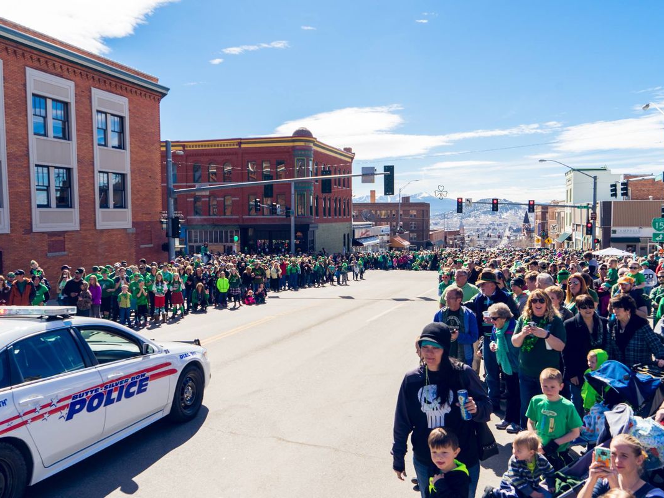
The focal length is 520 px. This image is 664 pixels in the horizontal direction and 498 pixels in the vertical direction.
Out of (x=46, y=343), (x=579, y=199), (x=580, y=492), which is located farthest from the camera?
(x=579, y=199)

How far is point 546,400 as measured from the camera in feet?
16.8

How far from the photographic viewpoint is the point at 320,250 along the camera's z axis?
5273cm

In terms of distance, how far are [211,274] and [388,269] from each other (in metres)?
26.9

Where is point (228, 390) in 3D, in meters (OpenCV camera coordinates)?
(-1.74, 2.37, 8.78)

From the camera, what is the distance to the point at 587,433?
5.44m

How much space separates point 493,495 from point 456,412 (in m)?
0.84

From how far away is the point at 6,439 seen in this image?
483 centimetres

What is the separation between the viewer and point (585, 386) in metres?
5.79

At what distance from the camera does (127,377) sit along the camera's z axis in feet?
20.5

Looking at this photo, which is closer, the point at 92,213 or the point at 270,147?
the point at 92,213

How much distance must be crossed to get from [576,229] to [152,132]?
5436 cm

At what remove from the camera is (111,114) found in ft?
91.3

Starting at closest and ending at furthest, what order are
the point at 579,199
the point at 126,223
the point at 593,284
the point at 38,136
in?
the point at 593,284
the point at 38,136
the point at 126,223
the point at 579,199

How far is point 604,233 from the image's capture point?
52.2m

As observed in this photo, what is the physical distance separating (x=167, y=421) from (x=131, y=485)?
1814mm

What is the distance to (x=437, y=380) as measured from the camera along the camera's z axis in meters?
3.97

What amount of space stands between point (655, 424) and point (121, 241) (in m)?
28.1

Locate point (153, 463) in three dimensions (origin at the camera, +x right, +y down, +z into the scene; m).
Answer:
(-2.07, 2.48, 6.08)

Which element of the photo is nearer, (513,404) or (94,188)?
(513,404)

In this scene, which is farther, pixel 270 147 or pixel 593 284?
pixel 270 147

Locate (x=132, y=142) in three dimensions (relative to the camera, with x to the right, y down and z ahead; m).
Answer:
(-11.19, -5.98, 29.39)

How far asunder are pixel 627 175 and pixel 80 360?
86597 mm
